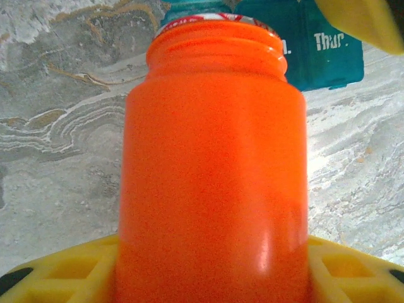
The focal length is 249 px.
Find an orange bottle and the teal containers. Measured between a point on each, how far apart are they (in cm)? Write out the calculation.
Orange bottle: pixel (214, 164), depth ≈ 5.5 cm
Teal containers: pixel (322, 44), depth ≈ 10.5 cm
Offset in the image plane ≈ 6.8 cm
Depth offset = 10.5 - 5.5 = 5.0 cm
Total distance = √(offset in the image plane² + depth offset²) = √(6.8² + 5.0²) = 8.4 cm
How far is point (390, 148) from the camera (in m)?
0.15
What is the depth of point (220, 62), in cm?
6.0
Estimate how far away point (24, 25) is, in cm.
10.2
